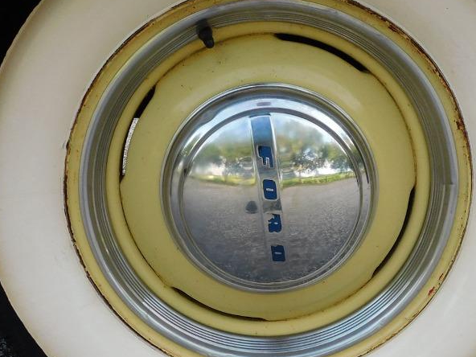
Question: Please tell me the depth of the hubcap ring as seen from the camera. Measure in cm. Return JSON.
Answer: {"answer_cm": 94.0}

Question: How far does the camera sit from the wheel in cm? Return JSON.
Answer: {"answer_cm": 83.8}

